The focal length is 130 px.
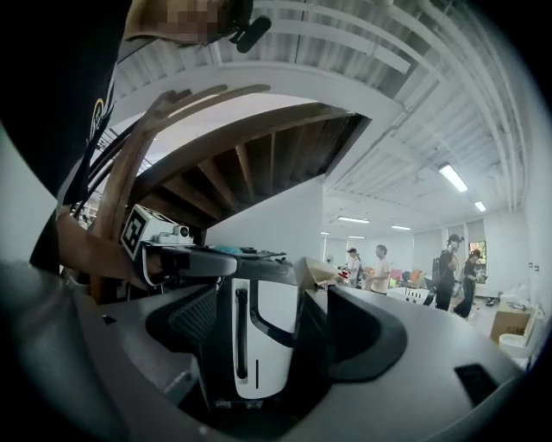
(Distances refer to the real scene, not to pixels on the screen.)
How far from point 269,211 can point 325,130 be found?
1287 millimetres

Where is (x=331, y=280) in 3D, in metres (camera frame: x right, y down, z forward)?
(0.636, 0.709, 1.328)

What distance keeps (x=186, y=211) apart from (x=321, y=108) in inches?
68.54

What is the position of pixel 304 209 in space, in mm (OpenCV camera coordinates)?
(471, -150, 2056)

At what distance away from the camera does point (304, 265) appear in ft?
6.031

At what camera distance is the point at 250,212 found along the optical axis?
191.7 centimetres

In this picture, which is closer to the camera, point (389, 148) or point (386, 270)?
point (389, 148)

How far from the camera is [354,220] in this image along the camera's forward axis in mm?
3854

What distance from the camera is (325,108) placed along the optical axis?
2.792ft

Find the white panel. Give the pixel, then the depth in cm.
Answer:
(264, 332), 51.0 cm

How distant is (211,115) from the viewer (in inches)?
29.06

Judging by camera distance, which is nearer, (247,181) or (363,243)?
(247,181)

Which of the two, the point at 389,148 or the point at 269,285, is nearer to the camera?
the point at 269,285

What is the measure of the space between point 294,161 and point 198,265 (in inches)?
65.24

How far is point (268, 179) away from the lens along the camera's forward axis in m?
1.495

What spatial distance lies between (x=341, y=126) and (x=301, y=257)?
1793mm

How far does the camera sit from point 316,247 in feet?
6.587

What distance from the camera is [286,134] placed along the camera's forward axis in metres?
1.017
